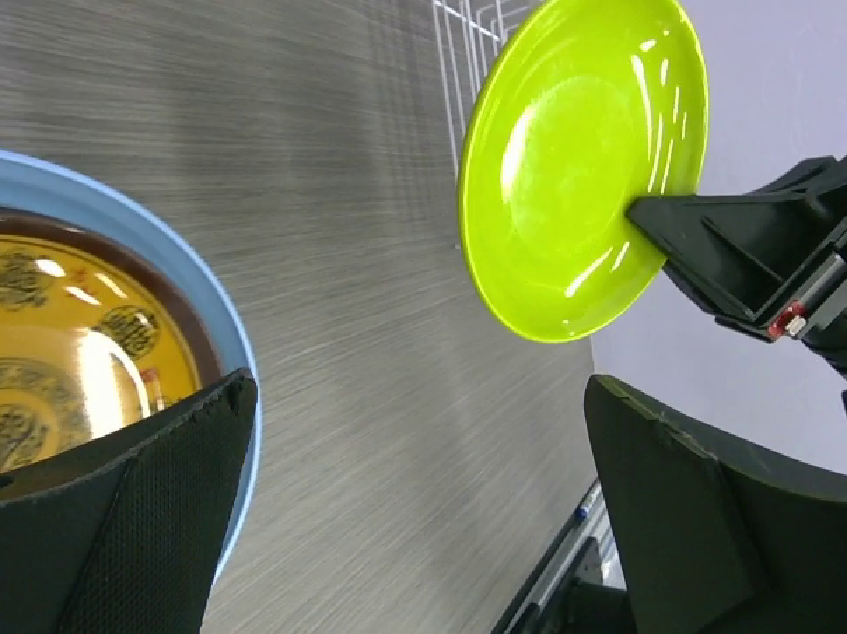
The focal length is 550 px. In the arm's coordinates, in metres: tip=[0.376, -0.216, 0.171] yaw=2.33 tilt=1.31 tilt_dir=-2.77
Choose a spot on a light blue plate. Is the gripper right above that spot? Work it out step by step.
Light blue plate: at (25, 184)
Going straight down, the gripper lands at: (132, 402)
Gap right in the picture ≈ -0.061 m
Gap up in the picture ≈ 0.069 m
Picture right, in the arm's axes = (cos(yaw), sin(yaw)) = (cos(2.33), sin(2.33)) = (-0.688, 0.725)
Picture up, in the arm's axes = (-sin(yaw), cos(yaw)) = (-0.725, -0.688)
Move = gap right × picture right + gap up × picture up = -0.061 × (-0.688, 0.725) + 0.069 × (-0.725, -0.688) = (-0.008, -0.092) m
Goal = tip + move = (0.376, -0.216) + (-0.008, -0.092) = (0.368, -0.308) m
Distance to move = √((-0.008)² + (-0.092)²) = 0.092 m
Lined up (within 0.02 m)? 0.092 ≥ 0.02, so no
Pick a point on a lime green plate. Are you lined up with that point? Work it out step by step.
Lime green plate: at (590, 122)
Going straight down, the gripper lands at: (132, 402)
Gap right in the picture ≈ 0.087 m
Gap up in the picture ≈ 0.116 m
Picture right, in the arm's axes = (cos(yaw), sin(yaw)) = (cos(2.33), sin(2.33)) = (-0.688, 0.725)
Picture up, in the arm's axes = (-sin(yaw), cos(yaw)) = (-0.725, -0.688)
Move = gap right × picture right + gap up × picture up = 0.087 × (-0.688, 0.725) + 0.116 × (-0.725, -0.688) = (-0.144, -0.017) m
Goal = tip + move = (0.376, -0.216) + (-0.144, -0.017) = (0.232, -0.233) m
Distance to move = √((-0.144)² + (-0.017)²) = 0.145 m
Lined up (within 0.02 m)? 0.145 ≥ 0.02, so no
